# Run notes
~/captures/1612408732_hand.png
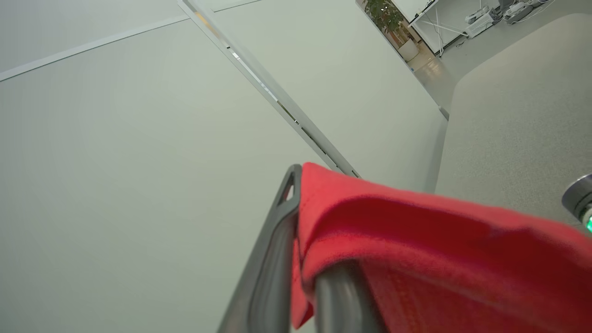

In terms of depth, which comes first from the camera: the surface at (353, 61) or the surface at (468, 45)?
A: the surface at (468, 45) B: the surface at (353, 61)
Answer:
B: the surface at (353, 61)
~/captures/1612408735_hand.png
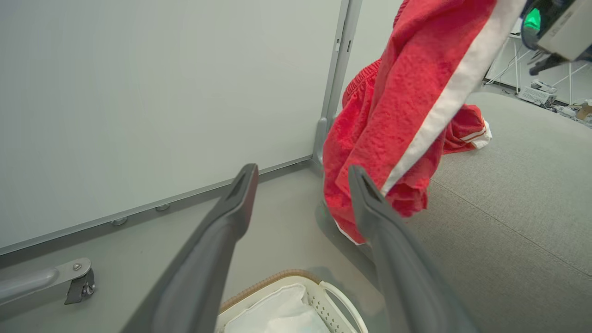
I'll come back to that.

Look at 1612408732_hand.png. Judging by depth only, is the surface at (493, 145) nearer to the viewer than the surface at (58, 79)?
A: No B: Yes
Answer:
A: No
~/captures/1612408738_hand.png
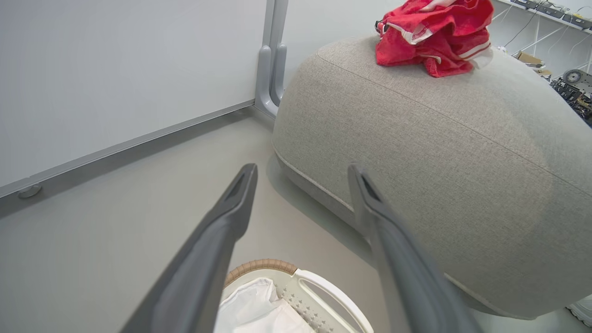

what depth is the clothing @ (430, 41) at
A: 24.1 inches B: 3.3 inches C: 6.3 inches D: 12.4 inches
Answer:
D: 12.4 inches
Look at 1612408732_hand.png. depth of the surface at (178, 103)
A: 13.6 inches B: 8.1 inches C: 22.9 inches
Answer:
C: 22.9 inches
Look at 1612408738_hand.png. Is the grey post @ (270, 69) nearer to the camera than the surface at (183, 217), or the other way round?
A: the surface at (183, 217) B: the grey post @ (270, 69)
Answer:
A: the surface at (183, 217)
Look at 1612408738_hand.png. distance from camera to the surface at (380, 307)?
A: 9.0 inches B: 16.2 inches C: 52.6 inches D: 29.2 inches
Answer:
B: 16.2 inches
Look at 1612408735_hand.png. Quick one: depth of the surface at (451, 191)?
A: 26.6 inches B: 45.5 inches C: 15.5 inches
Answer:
C: 15.5 inches
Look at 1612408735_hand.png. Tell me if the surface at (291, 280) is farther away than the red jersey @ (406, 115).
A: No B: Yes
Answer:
B: Yes
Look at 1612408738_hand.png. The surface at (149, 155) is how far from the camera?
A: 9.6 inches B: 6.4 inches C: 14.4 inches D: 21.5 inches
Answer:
D: 21.5 inches
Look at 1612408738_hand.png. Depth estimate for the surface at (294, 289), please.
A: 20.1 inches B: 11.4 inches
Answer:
B: 11.4 inches
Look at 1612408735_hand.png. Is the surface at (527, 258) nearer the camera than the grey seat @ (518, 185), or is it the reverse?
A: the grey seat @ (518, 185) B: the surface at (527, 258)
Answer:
B: the surface at (527, 258)
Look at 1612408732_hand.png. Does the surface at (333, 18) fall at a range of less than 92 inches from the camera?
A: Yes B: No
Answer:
A: Yes
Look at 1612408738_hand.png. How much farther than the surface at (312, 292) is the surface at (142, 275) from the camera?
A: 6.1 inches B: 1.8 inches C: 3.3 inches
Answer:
C: 3.3 inches
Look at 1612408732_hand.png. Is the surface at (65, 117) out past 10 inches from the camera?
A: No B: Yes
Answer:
B: Yes
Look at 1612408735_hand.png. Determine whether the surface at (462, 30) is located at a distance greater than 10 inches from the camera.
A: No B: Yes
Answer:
A: No
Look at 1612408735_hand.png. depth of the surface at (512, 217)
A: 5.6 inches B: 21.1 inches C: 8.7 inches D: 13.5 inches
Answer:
D: 13.5 inches
